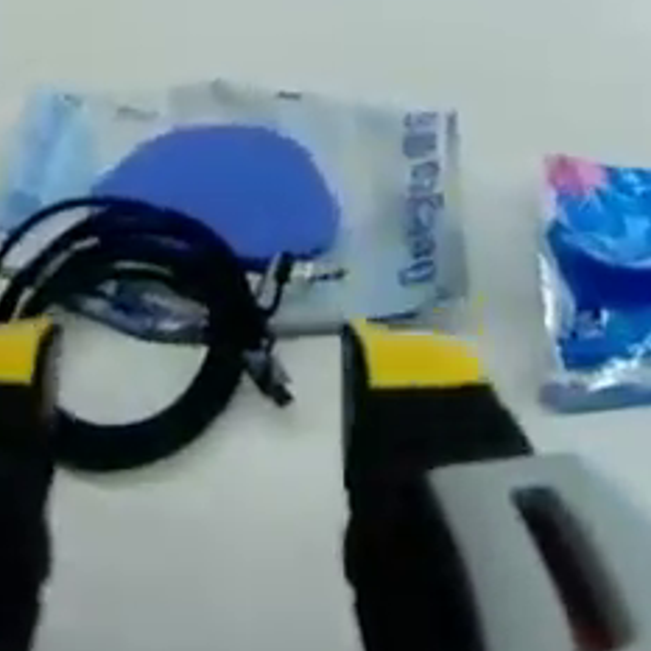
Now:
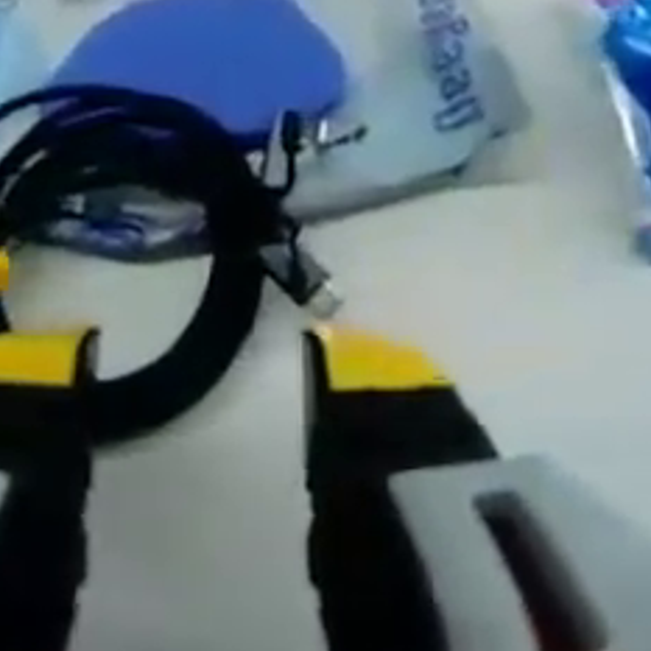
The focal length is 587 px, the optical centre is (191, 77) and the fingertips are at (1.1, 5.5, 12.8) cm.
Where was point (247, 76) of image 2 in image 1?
[259, 212]
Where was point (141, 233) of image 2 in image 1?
[155, 319]
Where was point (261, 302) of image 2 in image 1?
[236, 390]
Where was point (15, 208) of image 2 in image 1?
[59, 281]
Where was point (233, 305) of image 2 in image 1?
[215, 389]
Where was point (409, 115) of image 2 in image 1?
[381, 267]
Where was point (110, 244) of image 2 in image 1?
[130, 324]
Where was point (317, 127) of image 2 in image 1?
[305, 265]
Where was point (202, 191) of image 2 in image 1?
[208, 297]
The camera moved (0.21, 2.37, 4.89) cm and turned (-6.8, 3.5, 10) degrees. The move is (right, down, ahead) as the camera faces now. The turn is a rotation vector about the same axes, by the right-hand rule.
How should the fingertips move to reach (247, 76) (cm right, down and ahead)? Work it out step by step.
Match in image 1: (259, 212)
Lens distortion: small
Corrected for the turn = (259, 212) rotated by (6.8, -3.5, -10) degrees = (238, 130)
Shift in y = 130 - 76 = 54 px
Pixels from centre = 130 - 77 = 53 px
Depth = (focal length * move down - pixels from centre * move ahead) / shift = (587 * 2.37 - 53 * 4.89) / 54 = (1391.19 - 259.17) / 54 = 1132.02 / 54 = 21.0 cm
Right of the camera = (x - centre x) * depth / focal length = (247 - 191) * 21.0 / 587 = 2.0 cm
Down from the camera = (y - centre y) * depth / focal length = (76 - 77) * 21.0 / 587 = 0.0 cm
From the fingertips = (right, down, depth) - fingertips = (2.0, 0.0, 21.0) - (1.1, 5.5, 12.8) = (0.9, -5.5, 8.2) cm
Would the fingertips close on that exact spot? no
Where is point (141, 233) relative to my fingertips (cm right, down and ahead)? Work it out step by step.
Match in image 1: (155, 319)
Lens distortion: too large to triangulate
Depth ≈ 17.4 cm
Right of the camera ≈ -1.5 cm
Down from the camera ≈ 4.8 cm
From the fingertips = (right, down, depth) - fingertips = (-1.5, 4.8, 17.4) - (1.1, 5.5, 12.8) = (-2.6, -0.7, 4.6) cm
Would the fingertips close on that exact spot? no
